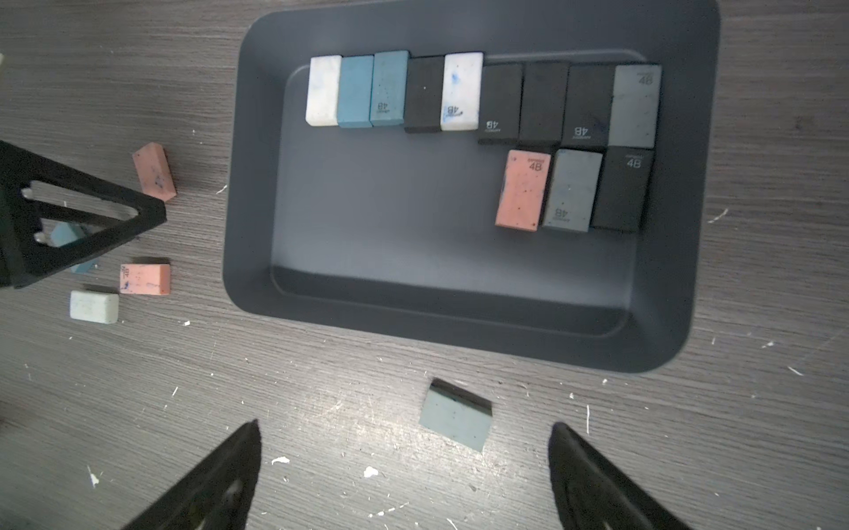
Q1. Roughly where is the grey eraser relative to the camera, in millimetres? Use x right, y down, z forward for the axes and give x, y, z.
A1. (29, 96, 199)

